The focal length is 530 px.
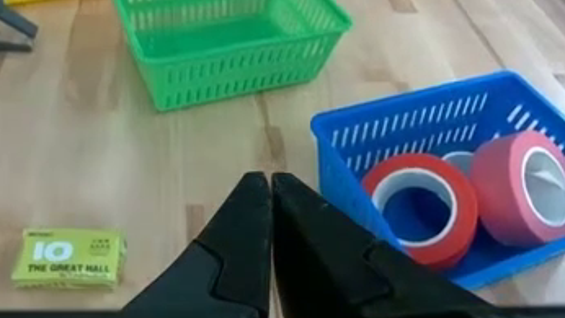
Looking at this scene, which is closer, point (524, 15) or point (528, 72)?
point (528, 72)

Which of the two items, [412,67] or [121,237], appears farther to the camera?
[412,67]

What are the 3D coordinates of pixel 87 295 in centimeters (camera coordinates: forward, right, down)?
(27.0, -10.0, 7.0)

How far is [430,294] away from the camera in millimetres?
65

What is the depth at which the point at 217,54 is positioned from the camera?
0.330m

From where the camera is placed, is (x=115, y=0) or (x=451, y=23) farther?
(x=451, y=23)

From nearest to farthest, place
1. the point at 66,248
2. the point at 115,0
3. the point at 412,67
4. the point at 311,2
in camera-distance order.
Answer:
the point at 66,248, the point at 115,0, the point at 311,2, the point at 412,67

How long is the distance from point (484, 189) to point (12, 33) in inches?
13.84

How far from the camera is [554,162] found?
12.31 inches

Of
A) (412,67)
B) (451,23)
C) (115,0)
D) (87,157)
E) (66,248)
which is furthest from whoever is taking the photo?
(451,23)

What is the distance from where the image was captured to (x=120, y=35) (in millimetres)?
412

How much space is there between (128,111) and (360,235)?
0.304 meters

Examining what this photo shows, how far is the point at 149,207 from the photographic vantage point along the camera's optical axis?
0.311 meters

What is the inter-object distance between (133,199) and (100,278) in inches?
2.35

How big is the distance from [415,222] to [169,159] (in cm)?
15.4

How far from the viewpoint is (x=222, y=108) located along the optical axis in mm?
374

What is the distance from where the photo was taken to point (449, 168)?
0.988 ft

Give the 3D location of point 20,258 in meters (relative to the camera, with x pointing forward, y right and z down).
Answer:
(0.263, -0.133, 0.051)

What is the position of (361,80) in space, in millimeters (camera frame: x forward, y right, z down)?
(419, 61, -62)

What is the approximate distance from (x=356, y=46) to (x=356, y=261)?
1.296 feet

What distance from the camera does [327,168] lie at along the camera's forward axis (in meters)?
0.305

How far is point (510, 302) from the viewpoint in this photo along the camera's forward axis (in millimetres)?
310

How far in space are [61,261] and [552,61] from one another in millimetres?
425
